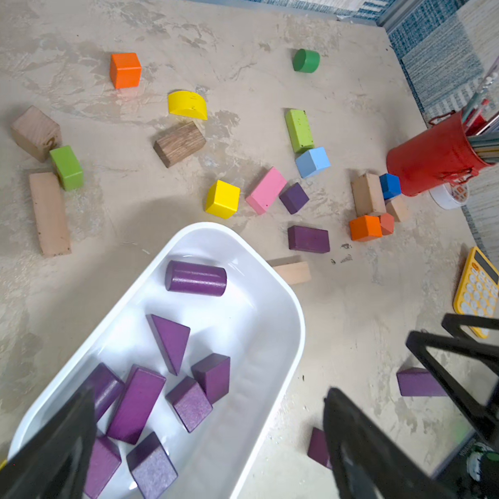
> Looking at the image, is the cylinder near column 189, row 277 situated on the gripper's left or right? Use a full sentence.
Relative to the end effector, the cylinder near column 189, row 277 falls on the left.
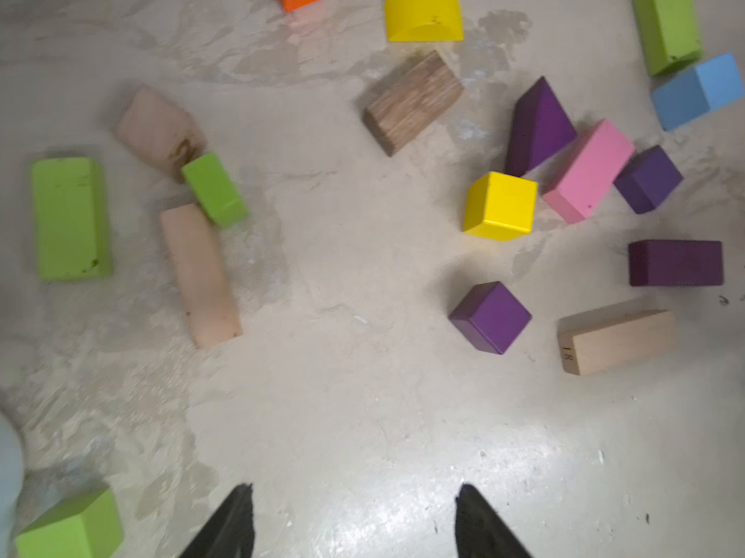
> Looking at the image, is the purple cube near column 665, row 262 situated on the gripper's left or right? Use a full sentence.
Relative to the end effector, the purple cube near column 665, row 262 falls on the right.
